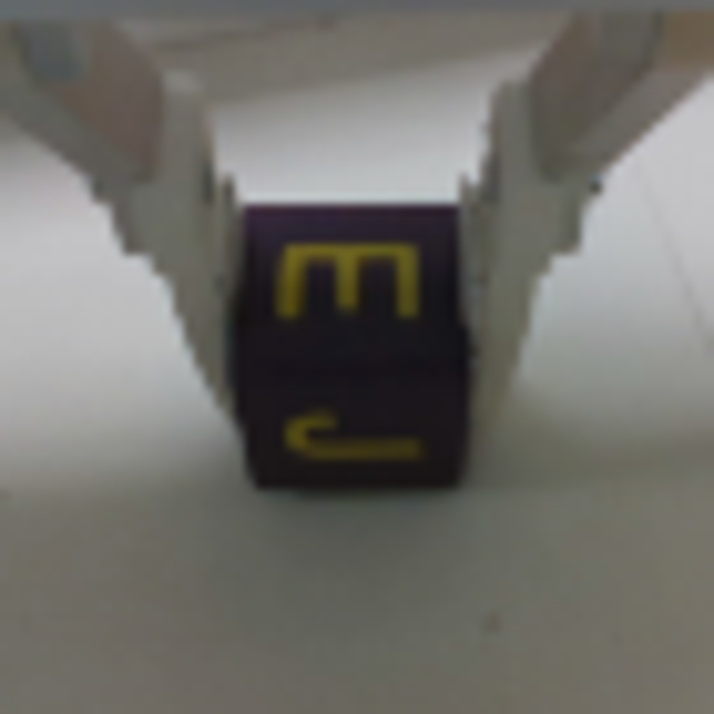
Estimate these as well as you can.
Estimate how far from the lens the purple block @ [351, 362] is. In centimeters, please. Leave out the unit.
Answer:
16.3
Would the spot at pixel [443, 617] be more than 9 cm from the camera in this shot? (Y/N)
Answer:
Y.
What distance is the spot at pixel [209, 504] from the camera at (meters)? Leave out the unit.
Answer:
0.178
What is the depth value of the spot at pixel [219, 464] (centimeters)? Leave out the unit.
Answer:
18.2
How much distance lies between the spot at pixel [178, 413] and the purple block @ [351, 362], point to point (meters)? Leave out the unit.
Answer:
0.041
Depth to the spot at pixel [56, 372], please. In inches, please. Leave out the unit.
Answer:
7.7
